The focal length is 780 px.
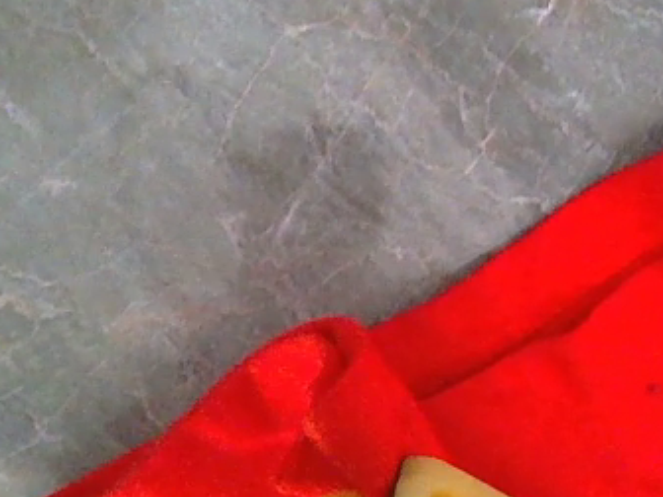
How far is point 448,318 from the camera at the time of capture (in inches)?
5.86

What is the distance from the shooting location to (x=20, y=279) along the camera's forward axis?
5.85 inches

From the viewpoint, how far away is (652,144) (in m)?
0.150

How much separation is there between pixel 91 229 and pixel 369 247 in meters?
0.053

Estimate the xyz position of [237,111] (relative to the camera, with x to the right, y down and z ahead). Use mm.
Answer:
(-18, -26, 147)

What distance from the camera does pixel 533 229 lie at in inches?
5.84

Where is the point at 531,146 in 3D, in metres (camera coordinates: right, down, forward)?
(0.039, -0.020, 0.149)

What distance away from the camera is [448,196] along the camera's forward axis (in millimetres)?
150

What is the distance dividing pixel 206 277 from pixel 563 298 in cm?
6.9

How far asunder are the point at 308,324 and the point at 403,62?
0.053 metres

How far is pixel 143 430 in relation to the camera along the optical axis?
0.497ft

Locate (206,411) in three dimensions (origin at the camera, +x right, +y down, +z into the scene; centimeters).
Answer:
(-2.3, 3.0, 14.5)

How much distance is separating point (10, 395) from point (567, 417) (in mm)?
107

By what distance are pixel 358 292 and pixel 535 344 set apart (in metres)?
0.036

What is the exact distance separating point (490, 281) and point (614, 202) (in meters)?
0.028

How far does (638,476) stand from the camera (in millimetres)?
154

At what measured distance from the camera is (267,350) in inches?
5.73

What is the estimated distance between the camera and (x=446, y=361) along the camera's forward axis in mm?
150
